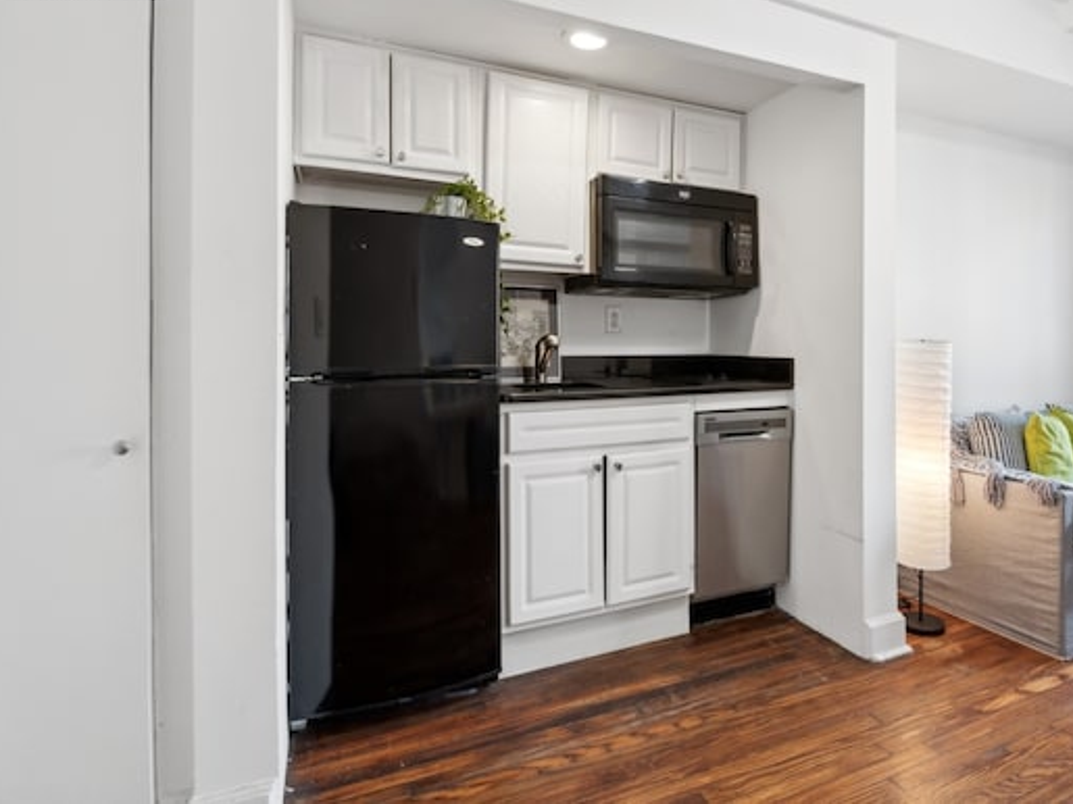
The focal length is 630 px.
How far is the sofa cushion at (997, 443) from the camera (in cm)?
281.1
